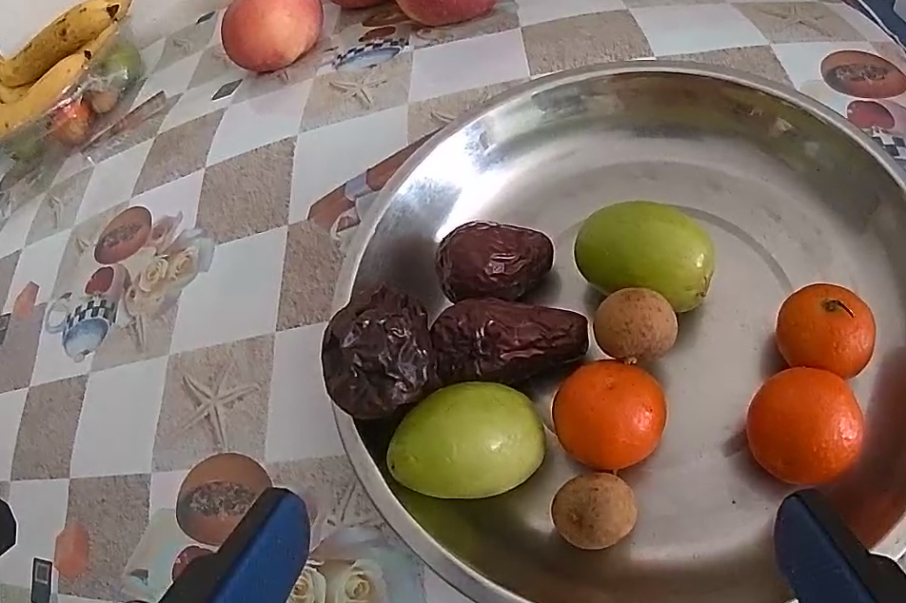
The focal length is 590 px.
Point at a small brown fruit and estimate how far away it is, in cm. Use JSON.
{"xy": [590, 511], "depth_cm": 17.4}
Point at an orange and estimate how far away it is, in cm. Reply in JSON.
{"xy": [606, 408], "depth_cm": 18.0}
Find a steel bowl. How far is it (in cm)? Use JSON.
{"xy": [797, 198], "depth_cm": 23.7}
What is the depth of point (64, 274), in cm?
30.0
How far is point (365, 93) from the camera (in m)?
0.314
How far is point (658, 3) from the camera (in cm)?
32.4
